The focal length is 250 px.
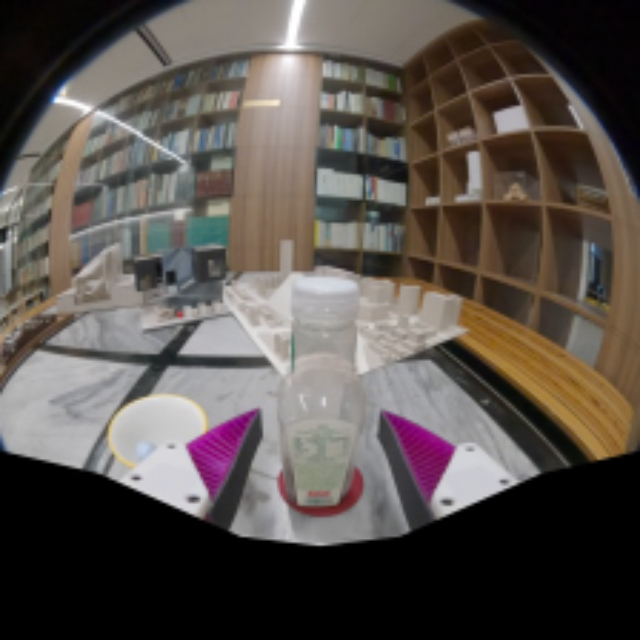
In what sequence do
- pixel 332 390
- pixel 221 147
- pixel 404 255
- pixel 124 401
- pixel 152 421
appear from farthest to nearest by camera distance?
pixel 404 255
pixel 221 147
pixel 124 401
pixel 152 421
pixel 332 390

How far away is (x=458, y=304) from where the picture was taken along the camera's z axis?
70.3 centimetres

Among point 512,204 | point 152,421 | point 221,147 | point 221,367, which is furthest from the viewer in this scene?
point 221,147

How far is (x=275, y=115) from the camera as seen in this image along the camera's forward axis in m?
1.718

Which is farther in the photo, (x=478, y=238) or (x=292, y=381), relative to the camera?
(x=478, y=238)

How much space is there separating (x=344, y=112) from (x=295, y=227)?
4.340 feet

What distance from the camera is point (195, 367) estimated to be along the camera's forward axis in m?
0.429

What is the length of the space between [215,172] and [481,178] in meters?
2.161

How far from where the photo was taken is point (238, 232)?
2.082 meters

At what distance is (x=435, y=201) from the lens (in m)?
1.855

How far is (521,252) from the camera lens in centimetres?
140.5

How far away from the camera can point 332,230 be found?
220.5 centimetres

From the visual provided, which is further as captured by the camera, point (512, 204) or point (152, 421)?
point (512, 204)

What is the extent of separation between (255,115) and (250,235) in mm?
1236

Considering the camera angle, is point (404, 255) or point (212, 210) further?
point (404, 255)

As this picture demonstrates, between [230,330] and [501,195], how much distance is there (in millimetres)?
1691

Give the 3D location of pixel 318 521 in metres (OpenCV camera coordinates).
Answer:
(-0.002, 0.190, 0.176)

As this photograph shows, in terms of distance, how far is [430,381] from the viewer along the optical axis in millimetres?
420

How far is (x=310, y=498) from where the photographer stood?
0.571 ft

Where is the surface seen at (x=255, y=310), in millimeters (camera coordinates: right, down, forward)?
(-187, -27, 706)

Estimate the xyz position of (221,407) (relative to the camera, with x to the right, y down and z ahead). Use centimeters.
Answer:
(-14.6, 13.0, 33.3)

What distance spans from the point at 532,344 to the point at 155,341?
4.398ft

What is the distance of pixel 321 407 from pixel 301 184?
2269 mm
